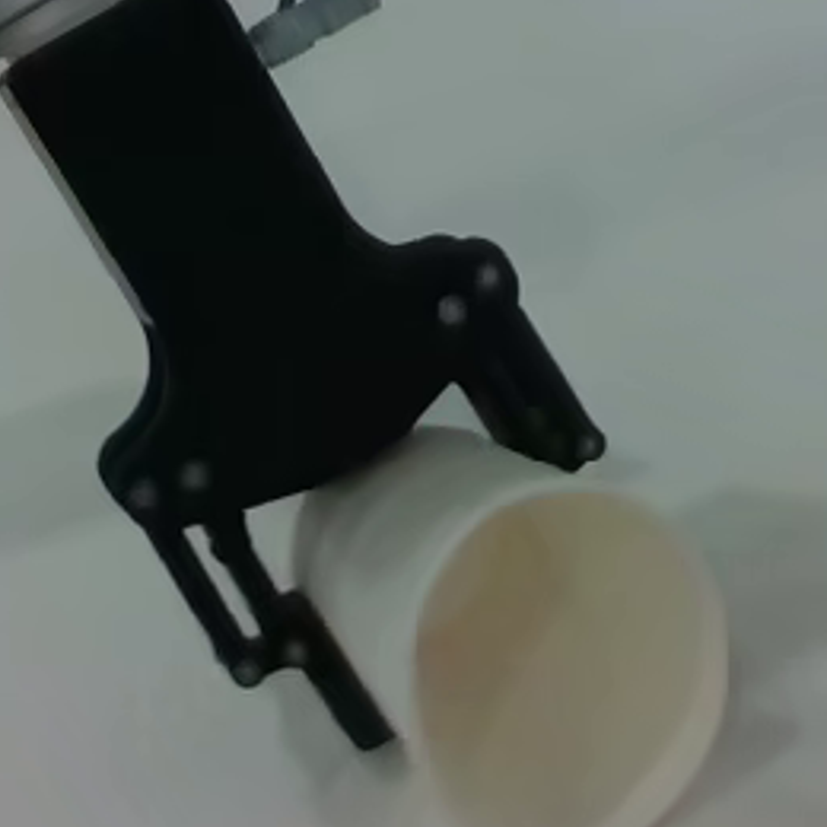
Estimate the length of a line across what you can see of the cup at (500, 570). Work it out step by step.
True size ≈ 9.2 cm
Opposite edges: (413, 432), (658, 823)
Apparent size = sqrt((658 - 413)^2 + (823 - 432)^2) = 461 px
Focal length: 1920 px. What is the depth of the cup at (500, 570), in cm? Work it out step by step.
Distance = focal length * true size / apparent size = 1920 * 9.2 / 461 = 38.3 cm
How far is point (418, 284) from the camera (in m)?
0.352
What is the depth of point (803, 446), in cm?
47.0
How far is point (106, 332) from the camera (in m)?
0.567
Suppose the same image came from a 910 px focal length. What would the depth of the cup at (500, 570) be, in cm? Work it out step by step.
Distance = focal length * true size / apparent size = 910 * 9.2 / 461 = 18.2 cm
